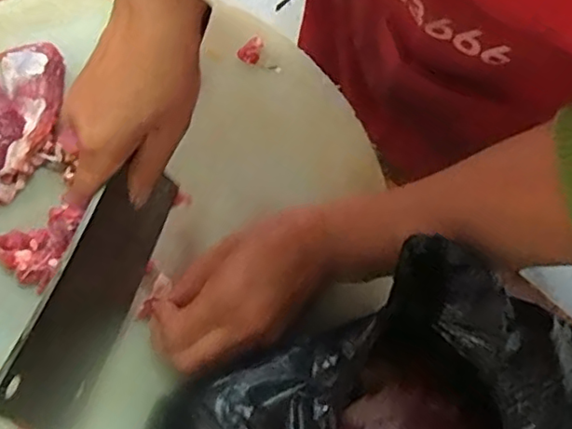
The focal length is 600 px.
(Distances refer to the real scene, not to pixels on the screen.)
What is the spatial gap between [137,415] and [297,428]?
5.10 inches

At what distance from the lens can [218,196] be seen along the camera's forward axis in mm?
434

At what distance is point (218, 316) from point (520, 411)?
15.9cm

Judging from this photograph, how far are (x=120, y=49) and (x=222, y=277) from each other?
15.1cm

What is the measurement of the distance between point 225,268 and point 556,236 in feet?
0.582

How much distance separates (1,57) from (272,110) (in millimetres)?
212

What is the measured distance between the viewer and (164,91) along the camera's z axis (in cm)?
29.3

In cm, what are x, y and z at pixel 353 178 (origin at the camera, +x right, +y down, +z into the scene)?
(4.6, -2.9, 44.1)

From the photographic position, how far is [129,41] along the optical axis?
0.287m

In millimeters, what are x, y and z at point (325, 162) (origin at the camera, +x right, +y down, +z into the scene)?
(26, -41, 444)

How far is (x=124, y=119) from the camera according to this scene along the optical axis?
11.52 inches

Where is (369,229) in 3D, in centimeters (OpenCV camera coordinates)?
(4.6, 0.6, 36.4)

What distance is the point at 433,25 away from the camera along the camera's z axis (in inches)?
14.66

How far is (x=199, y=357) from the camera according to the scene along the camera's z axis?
1.211 feet

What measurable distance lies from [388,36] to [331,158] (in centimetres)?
9.7

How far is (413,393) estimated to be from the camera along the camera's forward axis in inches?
15.06

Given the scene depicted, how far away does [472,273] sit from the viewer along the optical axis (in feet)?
1.020

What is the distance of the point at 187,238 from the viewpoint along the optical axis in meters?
0.422
